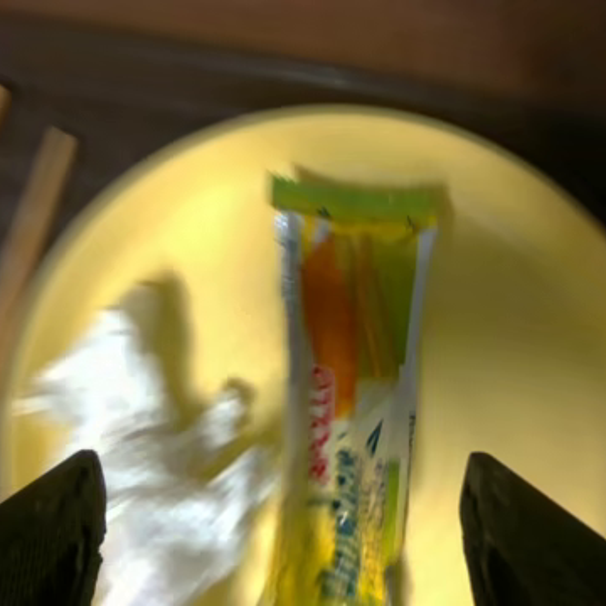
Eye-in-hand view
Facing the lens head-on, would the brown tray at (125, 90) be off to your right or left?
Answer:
right
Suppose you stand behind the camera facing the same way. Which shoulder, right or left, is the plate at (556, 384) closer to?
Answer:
right
